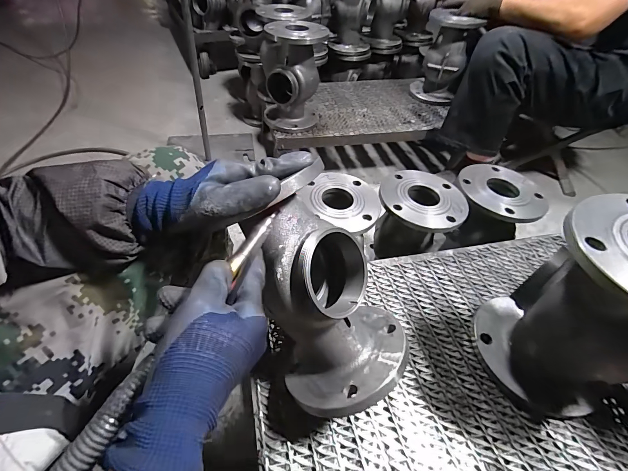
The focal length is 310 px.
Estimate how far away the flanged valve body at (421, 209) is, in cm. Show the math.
Opposite edges: (381, 218), (466, 218)
Actual span ≈ 19.3 cm
Span in pixels = 466 − 381 = 85 px
Distance = focal length × actual span ÷ span in pixels = 310 × 19.3 ÷ 85 = 70.4 cm
